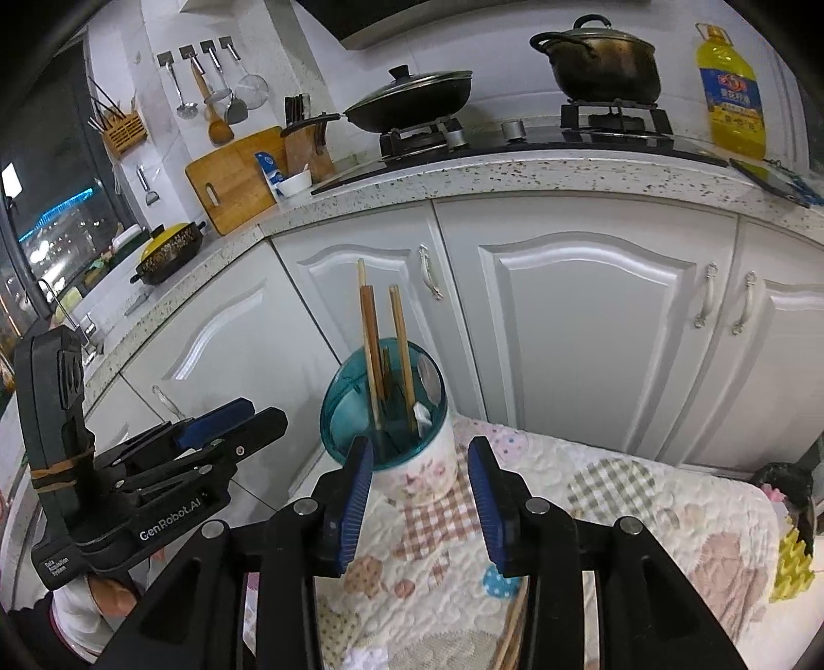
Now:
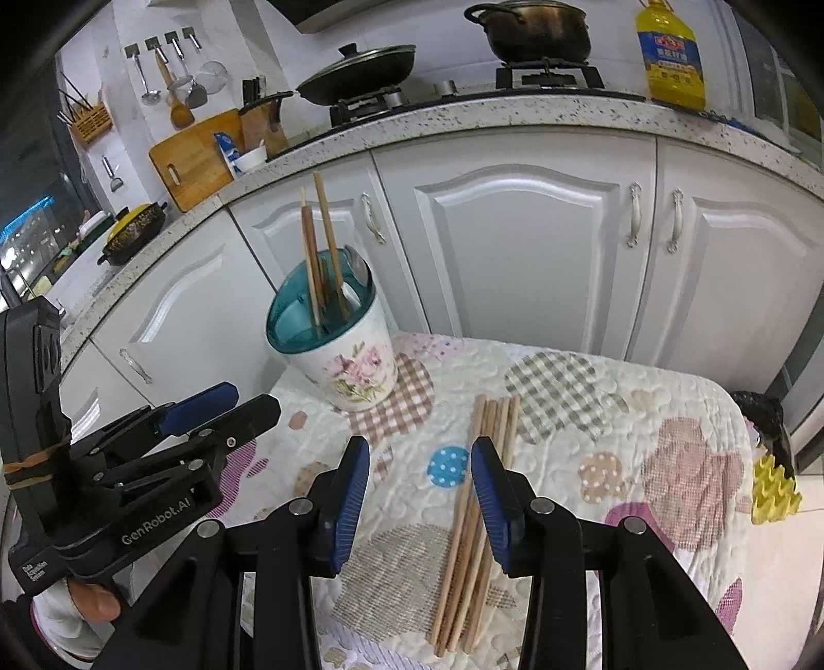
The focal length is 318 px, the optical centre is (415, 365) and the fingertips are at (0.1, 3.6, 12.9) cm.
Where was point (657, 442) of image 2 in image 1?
[699, 559]
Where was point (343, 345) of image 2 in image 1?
[412, 466]
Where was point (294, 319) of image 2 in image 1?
[351, 411]
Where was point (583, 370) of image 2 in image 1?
[643, 481]
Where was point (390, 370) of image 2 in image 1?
[452, 472]
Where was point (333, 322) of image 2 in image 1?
[398, 430]
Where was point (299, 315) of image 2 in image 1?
[356, 406]
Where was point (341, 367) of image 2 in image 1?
[405, 482]
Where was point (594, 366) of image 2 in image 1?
[654, 477]
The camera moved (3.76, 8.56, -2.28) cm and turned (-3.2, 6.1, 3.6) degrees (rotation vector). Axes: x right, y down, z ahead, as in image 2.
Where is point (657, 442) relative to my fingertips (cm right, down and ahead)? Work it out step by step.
Match in image 1: (699, 559)
Lens distortion: too large to triangulate
Depth by eye ≈ 22.5 cm
Right of the camera ≈ 22.5 cm
Down from the camera ≈ 7.2 cm
Offset = (right, down, depth) - fingertips = (22.5, 7.2, 22.5) - (0.1, 3.6, 12.9) = (22.4, 3.6, 9.6) cm
Is that point where the fingertips would close? no
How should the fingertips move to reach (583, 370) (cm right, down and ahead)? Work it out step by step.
Match in image 1: (643, 481)
Lens distortion: too large to triangulate
Depth by eye ≈ 30.1 cm
Right of the camera ≈ 17.6 cm
Down from the camera ≈ 0.5 cm
Offset = (right, down, depth) - fingertips = (17.6, 0.5, 30.1) - (0.1, 3.6, 12.9) = (17.5, -3.1, 17.2) cm
Is that point where the fingertips would close? no
